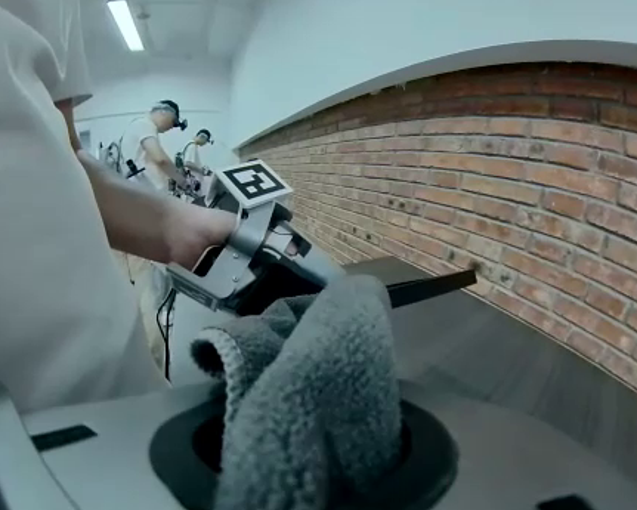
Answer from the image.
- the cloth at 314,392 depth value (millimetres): 64
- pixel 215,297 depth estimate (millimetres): 180
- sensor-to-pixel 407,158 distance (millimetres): 803
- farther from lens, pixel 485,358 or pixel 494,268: pixel 494,268
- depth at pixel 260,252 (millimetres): 220
